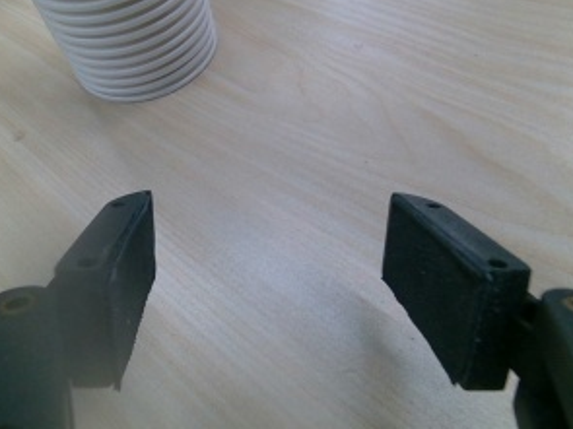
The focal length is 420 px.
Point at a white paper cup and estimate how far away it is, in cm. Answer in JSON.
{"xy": [125, 10], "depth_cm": 16.0}
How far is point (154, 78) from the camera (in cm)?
18.7
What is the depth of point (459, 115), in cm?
16.4
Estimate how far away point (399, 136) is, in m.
0.16
